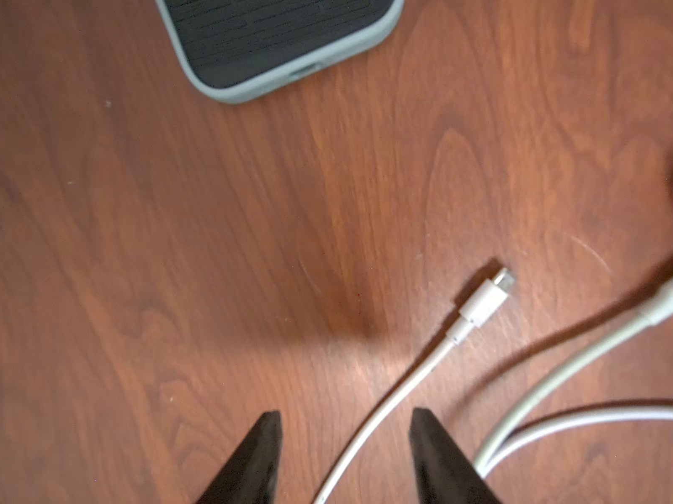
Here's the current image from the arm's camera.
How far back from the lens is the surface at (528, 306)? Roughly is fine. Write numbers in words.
One hundred eleven millimetres.
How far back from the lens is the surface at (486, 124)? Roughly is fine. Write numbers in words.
One hundred millimetres.
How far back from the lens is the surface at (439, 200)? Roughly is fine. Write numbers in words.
One hundred seven millimetres.
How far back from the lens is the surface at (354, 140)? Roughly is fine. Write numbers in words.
One hundred six millimetres.
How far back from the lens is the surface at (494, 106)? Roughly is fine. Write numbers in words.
Ninety-eight millimetres.
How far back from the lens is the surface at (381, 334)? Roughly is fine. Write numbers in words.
One hundred twenty millimetres.
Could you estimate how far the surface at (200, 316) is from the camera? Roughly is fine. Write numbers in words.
One hundred twenty-seven millimetres.
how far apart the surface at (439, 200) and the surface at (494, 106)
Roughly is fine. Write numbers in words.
Thirty-five millimetres.
